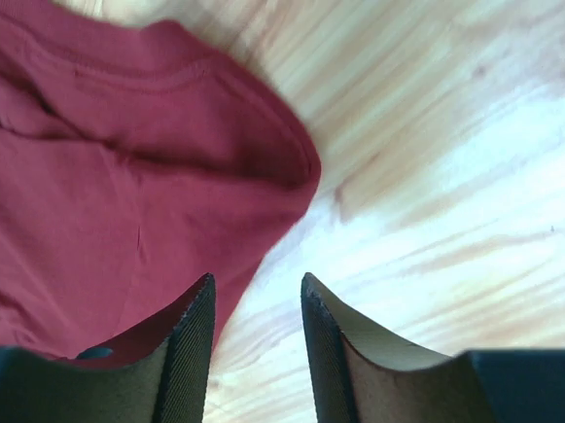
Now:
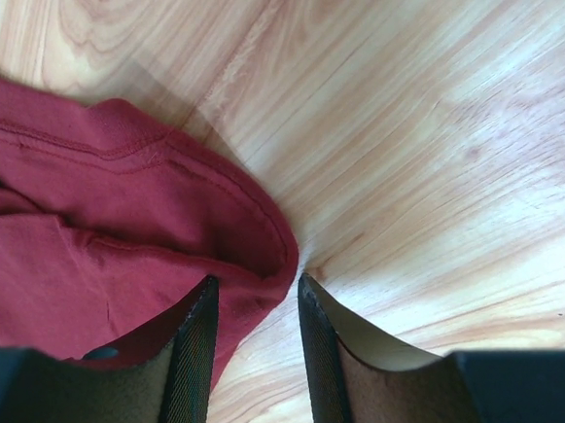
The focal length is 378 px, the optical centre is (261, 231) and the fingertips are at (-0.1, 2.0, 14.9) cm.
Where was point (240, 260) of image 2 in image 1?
[267, 175]
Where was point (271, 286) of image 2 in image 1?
[295, 201]
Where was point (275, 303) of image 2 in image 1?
[297, 218]
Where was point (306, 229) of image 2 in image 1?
[330, 148]
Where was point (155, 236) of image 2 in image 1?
[190, 155]
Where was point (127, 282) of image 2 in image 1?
[160, 206]
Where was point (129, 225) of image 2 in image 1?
[168, 143]
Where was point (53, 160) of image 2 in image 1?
[104, 87]
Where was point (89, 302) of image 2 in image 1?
[122, 229]
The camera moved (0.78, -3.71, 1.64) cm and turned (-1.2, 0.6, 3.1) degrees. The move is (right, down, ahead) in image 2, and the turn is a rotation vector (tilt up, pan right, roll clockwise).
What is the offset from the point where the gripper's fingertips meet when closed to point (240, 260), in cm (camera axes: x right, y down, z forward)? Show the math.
Same point in image 1: (267, 175)
Lens distortion: small
Without the rotation = (267, 175) rotated by (1.2, -0.6, -3.1) degrees = (260, 167)
Shift in y = 167 − 260 = -93 px
Pixels from centre = 167 − 231 = -64 px
Depth = (focal length × move down − pixels from centre × move ahead) / shift = (378 × (-3.71) − (-64) × 1.64) / (-93) = (-1402.38 − (-104.96)) / (-93) = -1297.42 / (-93) = 14.0 cm
Right of the camera = (x − centre x) × depth / focal length = (240 − 261) × 14.0 / 378 = -0.8 cm
Down from the camera = (y − centre y) × depth / focal length = (260 − 231) × 14.0 / 378 = 1.1 cm
Offset = (right, down, depth) − fingertips = (-0.8, 1.1, 14.0) − (-0.1, 2.0, 14.9) = (-0.7, -0.9, -0.9) cm
Would closing now pinch that exact spot? maybe
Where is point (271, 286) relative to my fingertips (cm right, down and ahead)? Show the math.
Same point in image 1: (295, 201)
Lens distortion: small
Without the rotation = (295, 201) rotated by (1.2, -0.6, -3.1) degrees = (289, 191)
Shift in y = 191 − 286 = -95 px
Pixels from centre = 191 − 231 = -40 px
Depth = (focal length × move down − pixels from centre × move ahead) / shift = (378 × (-3.71) − (-40) × 1.64) / (-95) = (-1402.38 − (-65.6)) / (-95) = -1336.78 / (-95) = 14.1 cm
Right of the camera = (x − centre x) × depth / focal length = (271 − 261) × 14.1 / 378 = 0.4 cm
Down from the camera = (y − centre y) × depth / focal length = (286 − 231) × 14.1 / 378 = 2.1 cm
Offset = (right, down, depth) − fingertips = (0.4, 2.1, 14.1) − (-0.1, 2.0, 14.9) = (0.5, 0.1, -0.8) cm
Would closing now pinch that exact spot? yes
